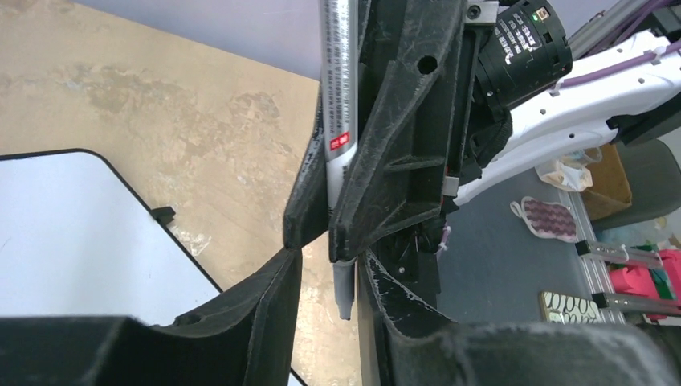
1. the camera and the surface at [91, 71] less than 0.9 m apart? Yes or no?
yes
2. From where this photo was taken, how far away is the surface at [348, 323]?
Maybe 0.478 m.
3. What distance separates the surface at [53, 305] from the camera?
It's about 0.274 m away.
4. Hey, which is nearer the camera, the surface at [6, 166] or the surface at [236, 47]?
The surface at [6, 166] is the nearer one.
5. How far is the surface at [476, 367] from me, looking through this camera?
Maybe 0.032 m.
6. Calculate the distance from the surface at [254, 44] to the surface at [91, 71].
Just about 0.252 m.
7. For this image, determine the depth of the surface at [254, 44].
Approximately 0.610 m.
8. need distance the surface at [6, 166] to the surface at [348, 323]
Roughly 0.411 m in a straight line.
